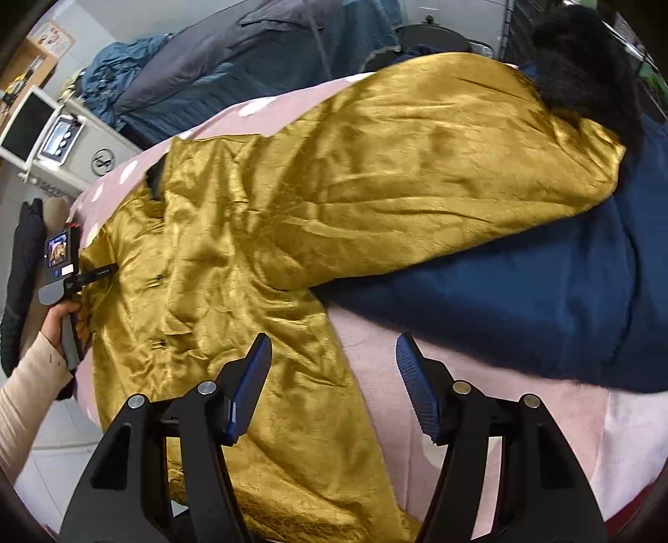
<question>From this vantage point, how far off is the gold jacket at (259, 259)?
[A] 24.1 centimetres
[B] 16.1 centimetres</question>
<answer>[A] 24.1 centimetres</answer>
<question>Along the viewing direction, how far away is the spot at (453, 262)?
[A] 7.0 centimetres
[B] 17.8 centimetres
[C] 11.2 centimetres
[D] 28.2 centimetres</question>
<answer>[B] 17.8 centimetres</answer>
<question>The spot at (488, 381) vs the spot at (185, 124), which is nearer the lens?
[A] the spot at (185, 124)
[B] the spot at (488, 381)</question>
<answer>[B] the spot at (488, 381)</answer>
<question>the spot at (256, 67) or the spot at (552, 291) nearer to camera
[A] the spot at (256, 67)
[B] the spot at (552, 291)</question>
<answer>[B] the spot at (552, 291)</answer>
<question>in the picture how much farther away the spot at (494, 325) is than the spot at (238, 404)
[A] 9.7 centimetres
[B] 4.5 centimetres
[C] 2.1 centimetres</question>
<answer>[A] 9.7 centimetres</answer>
